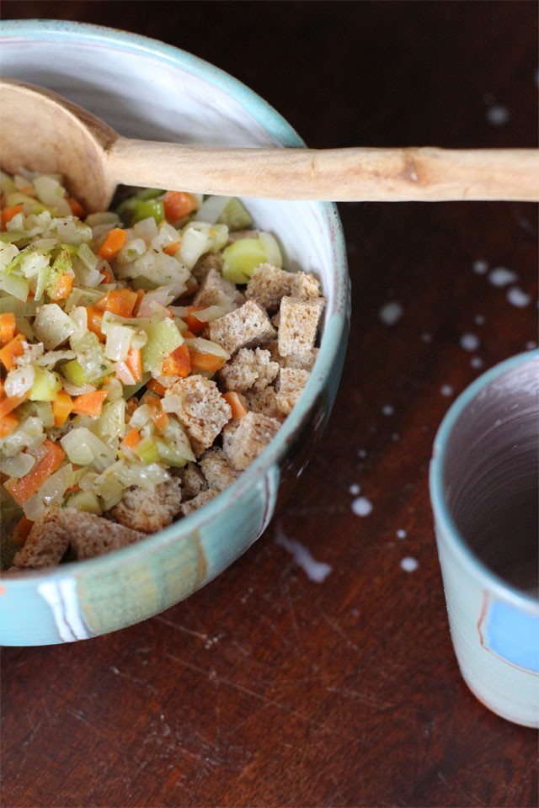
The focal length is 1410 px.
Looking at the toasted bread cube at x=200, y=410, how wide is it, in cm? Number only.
1.5
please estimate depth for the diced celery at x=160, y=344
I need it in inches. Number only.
15.7
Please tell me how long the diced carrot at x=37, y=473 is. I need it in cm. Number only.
1.9
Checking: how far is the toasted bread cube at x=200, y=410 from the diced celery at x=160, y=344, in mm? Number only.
22
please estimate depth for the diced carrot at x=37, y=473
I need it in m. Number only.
0.392
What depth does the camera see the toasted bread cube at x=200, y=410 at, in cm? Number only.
39.4
